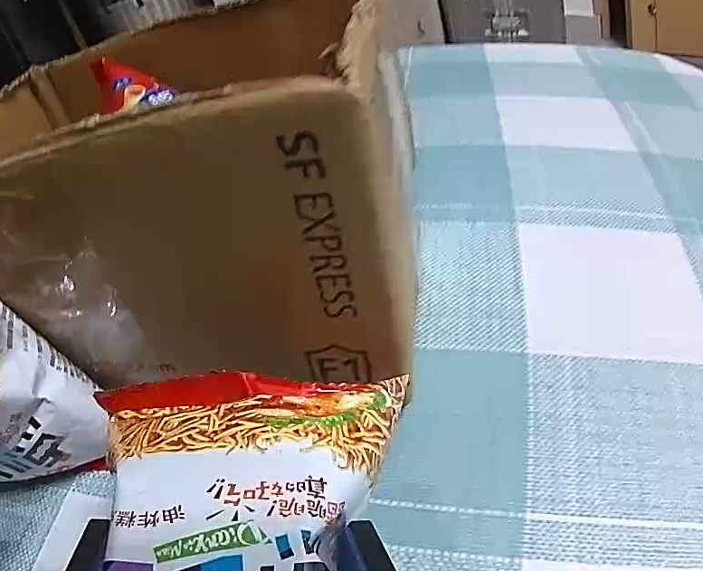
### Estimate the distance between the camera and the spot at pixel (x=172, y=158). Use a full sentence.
The estimated depth of the spot at pixel (x=172, y=158) from the camera is 129 mm.

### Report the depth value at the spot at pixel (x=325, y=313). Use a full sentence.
The distance between the lens and the spot at pixel (x=325, y=313) is 157 mm.

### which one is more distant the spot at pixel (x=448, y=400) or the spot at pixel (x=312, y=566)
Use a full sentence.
For the spot at pixel (x=448, y=400) versus the spot at pixel (x=312, y=566), the deeper object is the spot at pixel (x=448, y=400).

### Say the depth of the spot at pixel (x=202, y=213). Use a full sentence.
Along the camera's viewing axis, the spot at pixel (x=202, y=213) is 140 mm out.

